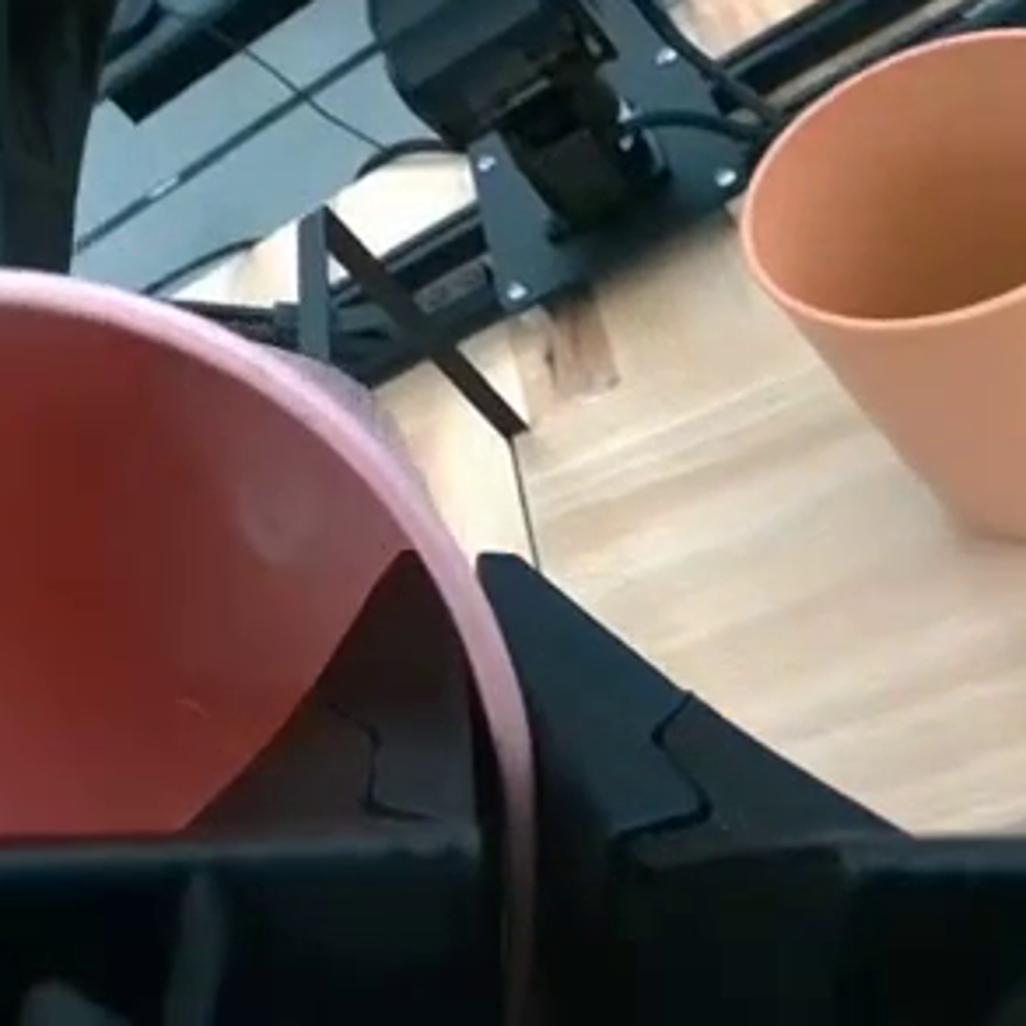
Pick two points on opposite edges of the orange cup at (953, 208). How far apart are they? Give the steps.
Actual span ≈ 12.5 cm
Endpoints: (951, 40), (959, 513)
Apparent span = √((959 - 951)² + (513 - 40)²) = 473 px
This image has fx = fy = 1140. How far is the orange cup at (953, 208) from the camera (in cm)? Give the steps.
Distance = focal length × actual span / apparent span = 1140 × 12.5 / 473 = 30.1 cm
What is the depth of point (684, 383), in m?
0.43
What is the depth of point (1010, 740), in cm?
29.4
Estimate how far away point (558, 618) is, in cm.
8.9
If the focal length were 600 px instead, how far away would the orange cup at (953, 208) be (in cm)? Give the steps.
Distance = focal length × actual span / apparent span = 600 × 12.5 / 473 = 15.9 cm
